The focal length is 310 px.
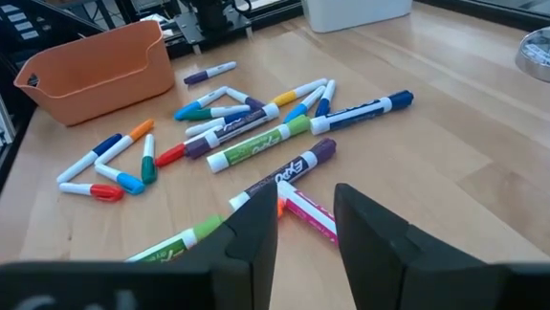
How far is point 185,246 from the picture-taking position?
0.251 m

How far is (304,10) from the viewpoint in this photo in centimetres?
60.5

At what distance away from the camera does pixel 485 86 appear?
0.356 meters

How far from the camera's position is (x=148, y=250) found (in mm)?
252

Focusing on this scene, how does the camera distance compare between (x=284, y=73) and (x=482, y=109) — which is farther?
(x=284, y=73)

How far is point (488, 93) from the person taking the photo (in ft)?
1.133

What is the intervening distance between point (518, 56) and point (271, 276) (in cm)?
43.6

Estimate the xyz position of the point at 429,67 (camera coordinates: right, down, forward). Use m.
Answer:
(0.205, -0.117, 0.408)

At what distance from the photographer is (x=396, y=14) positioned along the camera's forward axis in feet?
1.779

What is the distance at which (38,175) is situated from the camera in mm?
386

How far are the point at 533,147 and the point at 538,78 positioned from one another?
12.8 cm

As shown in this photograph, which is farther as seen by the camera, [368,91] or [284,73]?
[284,73]

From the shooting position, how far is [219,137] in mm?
355

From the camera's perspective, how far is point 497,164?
0.270 meters

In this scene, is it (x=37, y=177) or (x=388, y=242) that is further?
(x=37, y=177)

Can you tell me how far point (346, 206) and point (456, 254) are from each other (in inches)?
1.29

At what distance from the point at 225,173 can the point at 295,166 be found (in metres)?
0.079

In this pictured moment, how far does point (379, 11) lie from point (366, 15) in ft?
0.075

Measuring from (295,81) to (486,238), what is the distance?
30.3 centimetres

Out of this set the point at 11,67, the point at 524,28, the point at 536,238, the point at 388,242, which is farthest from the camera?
the point at 11,67

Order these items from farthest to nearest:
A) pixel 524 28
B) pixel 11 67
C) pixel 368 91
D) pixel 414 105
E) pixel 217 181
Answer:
pixel 11 67
pixel 524 28
pixel 368 91
pixel 414 105
pixel 217 181

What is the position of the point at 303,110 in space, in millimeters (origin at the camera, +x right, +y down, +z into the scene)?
(34, -53, 370)

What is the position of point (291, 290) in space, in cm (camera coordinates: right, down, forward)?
(1.2, 9.6, 22.1)
